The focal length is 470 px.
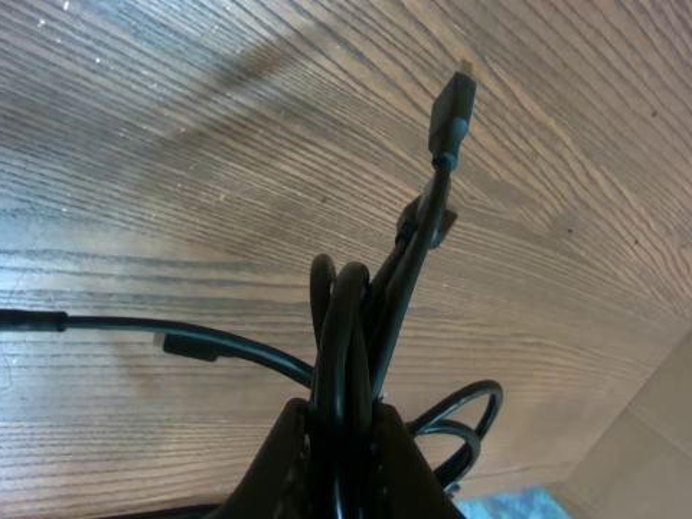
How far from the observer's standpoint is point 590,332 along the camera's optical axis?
0.55 metres

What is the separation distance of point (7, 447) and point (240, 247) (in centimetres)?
16.1

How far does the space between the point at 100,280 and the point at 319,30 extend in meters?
0.16

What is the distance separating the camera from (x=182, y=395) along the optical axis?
28.8cm

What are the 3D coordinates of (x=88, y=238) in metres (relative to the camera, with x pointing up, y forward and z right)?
(0.010, 0.213, -0.117)

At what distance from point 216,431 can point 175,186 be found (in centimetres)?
18.1

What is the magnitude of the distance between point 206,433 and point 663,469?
0.75m

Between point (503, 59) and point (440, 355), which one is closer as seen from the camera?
point (503, 59)

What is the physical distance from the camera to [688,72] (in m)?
0.38

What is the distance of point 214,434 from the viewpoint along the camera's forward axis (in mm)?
320

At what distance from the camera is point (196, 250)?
24.3 centimetres

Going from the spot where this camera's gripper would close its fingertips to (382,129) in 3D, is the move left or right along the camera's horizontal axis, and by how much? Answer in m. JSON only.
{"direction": "right", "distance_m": 0.021}

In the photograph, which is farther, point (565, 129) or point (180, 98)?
point (565, 129)

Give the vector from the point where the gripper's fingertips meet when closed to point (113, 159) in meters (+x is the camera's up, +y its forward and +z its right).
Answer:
(0.077, 0.106, -0.100)

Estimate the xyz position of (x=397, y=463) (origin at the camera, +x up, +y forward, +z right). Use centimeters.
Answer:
(-3.0, 6.8, 0.7)

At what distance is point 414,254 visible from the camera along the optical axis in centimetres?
10.9

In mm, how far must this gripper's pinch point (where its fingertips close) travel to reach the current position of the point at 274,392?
246

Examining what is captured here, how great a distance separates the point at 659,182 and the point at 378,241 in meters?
0.32

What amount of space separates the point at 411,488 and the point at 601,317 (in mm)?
563

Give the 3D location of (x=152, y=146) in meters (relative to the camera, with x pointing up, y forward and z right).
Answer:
(0.050, 0.206, -0.085)

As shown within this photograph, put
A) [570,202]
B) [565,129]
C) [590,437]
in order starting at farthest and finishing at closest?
[590,437], [570,202], [565,129]

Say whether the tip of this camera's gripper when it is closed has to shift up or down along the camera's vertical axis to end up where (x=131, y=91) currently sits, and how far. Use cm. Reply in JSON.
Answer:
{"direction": "up", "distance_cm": 10.3}

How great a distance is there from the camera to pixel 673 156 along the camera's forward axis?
43.7cm

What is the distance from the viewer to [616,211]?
0.43 m

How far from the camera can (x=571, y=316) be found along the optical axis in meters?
0.50

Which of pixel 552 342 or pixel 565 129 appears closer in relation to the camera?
pixel 565 129

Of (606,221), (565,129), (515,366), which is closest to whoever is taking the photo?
(565,129)
